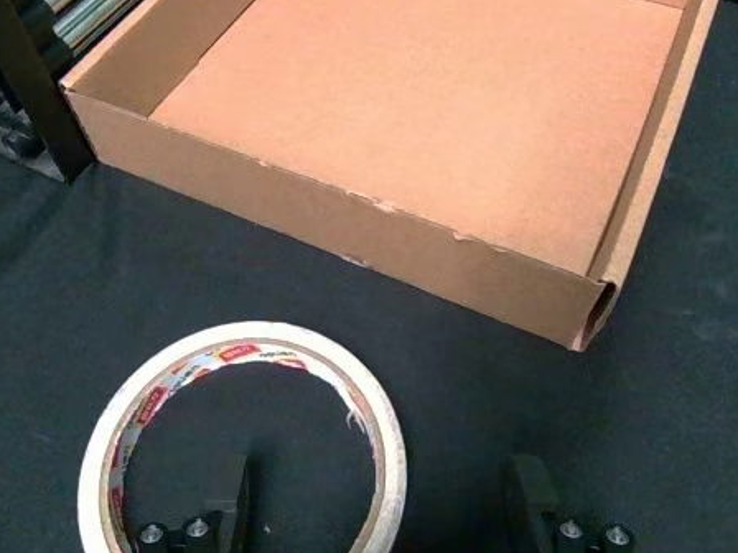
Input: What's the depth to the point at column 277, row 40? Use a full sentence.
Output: The depth of the point at column 277, row 40 is 29.9 centimeters.
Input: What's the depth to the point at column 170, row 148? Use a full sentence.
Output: The depth of the point at column 170, row 148 is 22.7 centimeters.
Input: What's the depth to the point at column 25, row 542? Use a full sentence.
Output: The depth of the point at column 25, row 542 is 17.9 centimeters.
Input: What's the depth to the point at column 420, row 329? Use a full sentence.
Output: The depth of the point at column 420, row 329 is 21.4 centimeters.
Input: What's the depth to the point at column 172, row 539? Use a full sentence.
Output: The depth of the point at column 172, row 539 is 15.1 centimeters.
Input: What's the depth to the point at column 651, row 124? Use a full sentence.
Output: The depth of the point at column 651, row 124 is 23.4 centimeters.
